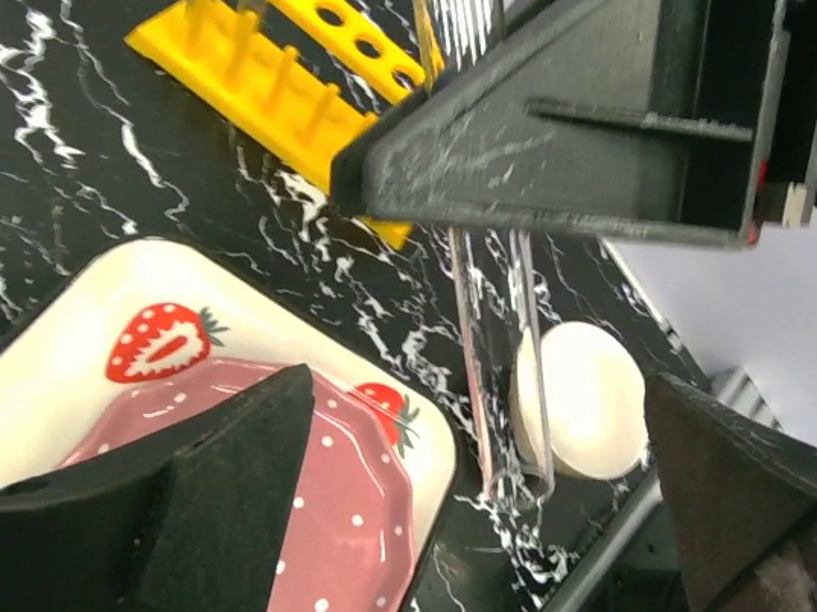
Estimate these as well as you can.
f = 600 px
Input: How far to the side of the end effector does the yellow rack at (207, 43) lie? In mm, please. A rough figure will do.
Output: 203 mm left
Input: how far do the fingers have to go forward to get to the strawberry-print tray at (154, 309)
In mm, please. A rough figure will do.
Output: 147 mm
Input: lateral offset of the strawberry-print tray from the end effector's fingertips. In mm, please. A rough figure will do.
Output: 201 mm left
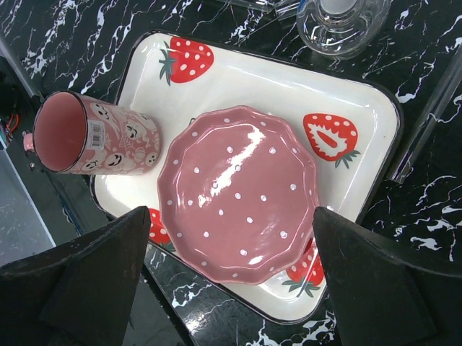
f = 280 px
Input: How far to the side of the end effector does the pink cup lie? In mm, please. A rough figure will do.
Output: 141 mm left
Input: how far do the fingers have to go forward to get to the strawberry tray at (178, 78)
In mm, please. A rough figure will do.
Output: 256 mm
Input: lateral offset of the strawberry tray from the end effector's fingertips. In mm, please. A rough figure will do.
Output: 70 mm left
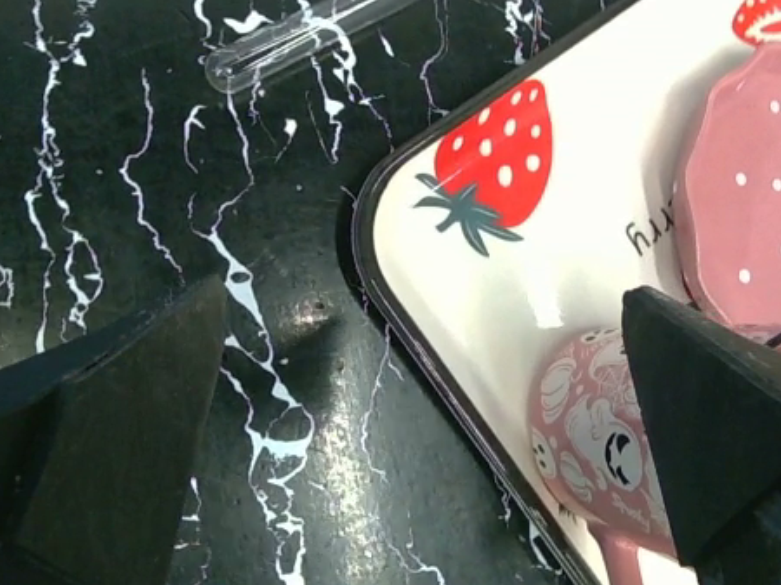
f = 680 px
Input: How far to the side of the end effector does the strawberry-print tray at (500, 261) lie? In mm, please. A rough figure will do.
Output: 30 mm right
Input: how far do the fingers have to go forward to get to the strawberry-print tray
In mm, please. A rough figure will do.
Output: 99 mm
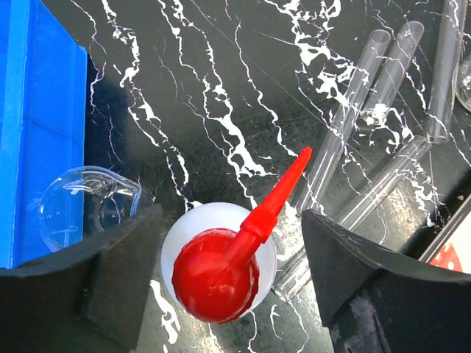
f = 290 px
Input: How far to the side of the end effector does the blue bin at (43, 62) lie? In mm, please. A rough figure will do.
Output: 122 mm left
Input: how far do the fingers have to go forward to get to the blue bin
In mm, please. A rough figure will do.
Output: 90 mm
